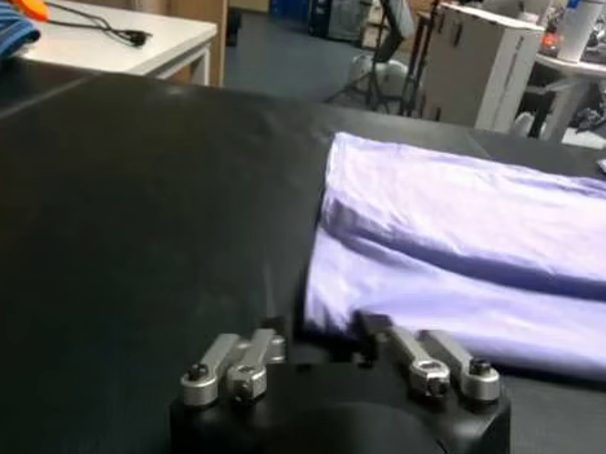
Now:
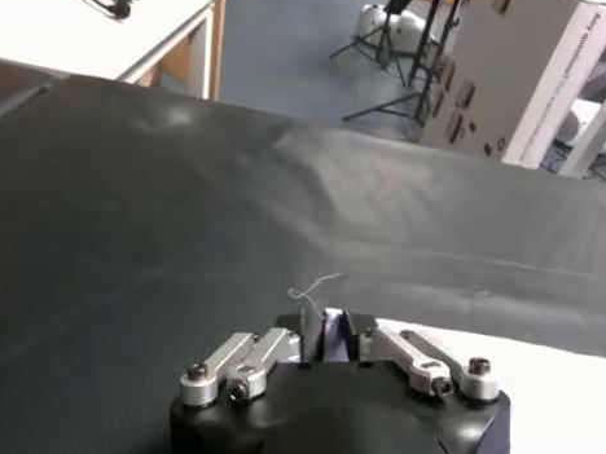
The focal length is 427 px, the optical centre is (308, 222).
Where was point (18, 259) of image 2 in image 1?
[82, 137]
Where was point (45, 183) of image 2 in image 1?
[94, 112]
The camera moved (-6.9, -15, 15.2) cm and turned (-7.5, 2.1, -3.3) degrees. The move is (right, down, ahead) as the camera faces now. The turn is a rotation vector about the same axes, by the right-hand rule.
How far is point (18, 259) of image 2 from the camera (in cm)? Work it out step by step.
Same point in image 1: (82, 137)
Lens distortion: small
Without the rotation = (82, 137) rotated by (7.5, -2.1, 3.3) degrees = (60, 60)
Shift in y = 60 - 259 = -199 px
Pixels from centre = 60 - 222 = -162 px
Depth = (focal length * move down - pixels from centre * move ahead) / shift = (427 * (-15) - (-162) * 15.2) / (-199) = (-6405 - (-2462.4)) / (-199) = -3942.6 / (-199) = 19.8 cm
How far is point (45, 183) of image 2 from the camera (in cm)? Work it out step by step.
Same point in image 1: (94, 112)
Lens distortion: small
Without the rotation = (94, 112) rotated by (7.5, -2.1, 3.3) degrees = (72, 33)
Shift in y = 33 - 183 = -150 px
Pixels from centre = 33 - 222 = -189 px
Depth = (focal length * move down - pixels from centre * move ahead) / shift = (427 * (-15) - (-189) * 15.2) / (-150) = (-6405 - (-2872.8)) / (-150) = -3532.2 / (-150) = 23.5 cm
